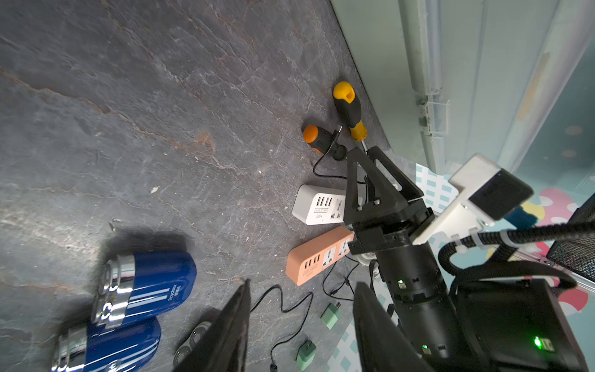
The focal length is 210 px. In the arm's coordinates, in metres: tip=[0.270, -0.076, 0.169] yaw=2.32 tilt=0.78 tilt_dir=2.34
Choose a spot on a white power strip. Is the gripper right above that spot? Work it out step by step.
White power strip: at (319, 207)
Spot straight below the gripper: (183, 183)
Gap right in the picture ≈ 0.161 m
Gap up in the picture ≈ -0.083 m
Picture right, in the arm's axes = (cos(yaw), sin(yaw)) = (cos(2.32), sin(2.32)) = (-0.681, 0.732)
Picture up, in the arm's axes = (-sin(yaw), cos(yaw)) = (-0.732, -0.681)
Move = gap right * picture right + gap up * picture up = 0.161 * (-0.681, 0.732) + (-0.083) * (-0.732, -0.681) = (-0.049, 0.174) m
New position = tip + move = (0.270, -0.076) + (-0.049, 0.174) = (0.221, 0.098) m
Distance to move = sqrt((-0.049)^2 + 0.174^2) = 0.181 m
Lined up (within 0.02 m)? 0.181 >= 0.02, so no
